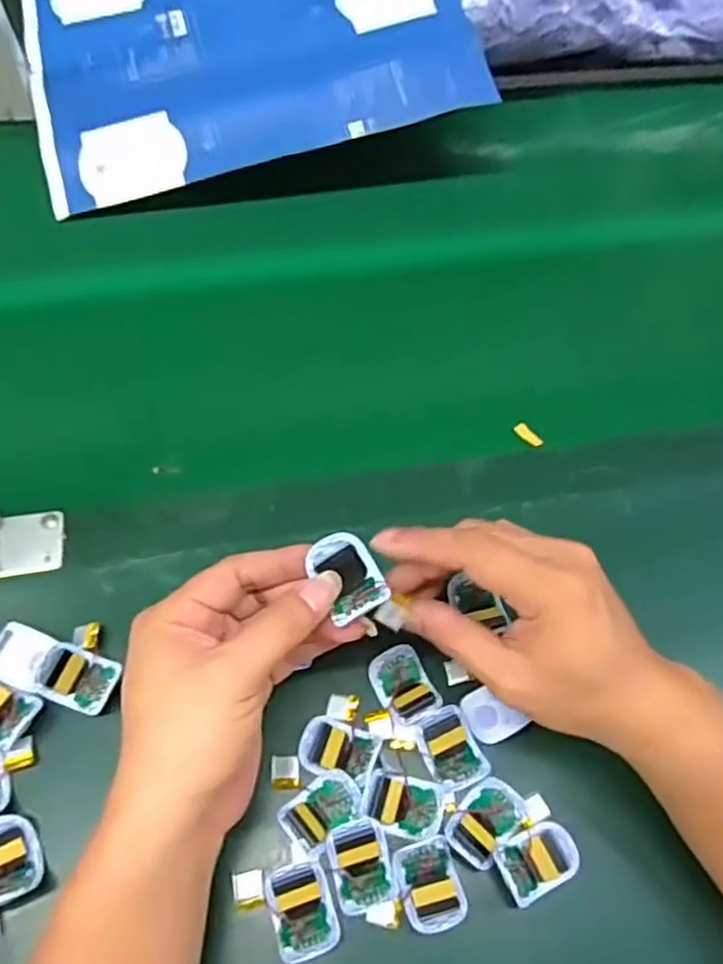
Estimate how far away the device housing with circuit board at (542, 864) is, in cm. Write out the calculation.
Edge pixels: (502, 880), (574, 841)
True size ~ 4.2 cm
Size in the image = sqrt((574 - 502)**2 + (880 - 841)**2) = 82 px
Focal length ~ 710 px
Distance from the camera = focal length * true size / size in the image = 710 * 4.2 / 82 = 36.4 cm
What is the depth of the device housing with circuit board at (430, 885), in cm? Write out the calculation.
Edge pixels: (415, 843), (444, 932)
True size ~ 4.8 cm
Size in the image = sqrt((444 - 415)**2 + (932 - 843)**2) = 94 px
Distance from the camera = focal length * true size / size in the image = 710 * 4.8 / 94 = 36.3 cm
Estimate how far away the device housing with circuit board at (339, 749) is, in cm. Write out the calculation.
Edge pixels: (299, 739), (375, 763)
True size ~ 4.3 cm
Size in the image = sqrt((375 - 299)**2 + (763 - 739)**2) = 80 px
Distance from the camera = focal length * true size / size in the image = 710 * 4.3 / 80 = 38.2 cm
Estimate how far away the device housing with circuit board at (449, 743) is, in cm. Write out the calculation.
Edge pixels: (430, 715), (469, 786)
True size ~ 4.4 cm
Size in the image = sqrt((469 - 430)**2 + (786 - 715)**2) = 81 px
Distance from the camera = focal length * true size / size in the image = 710 * 4.4 / 81 = 38.6 cm
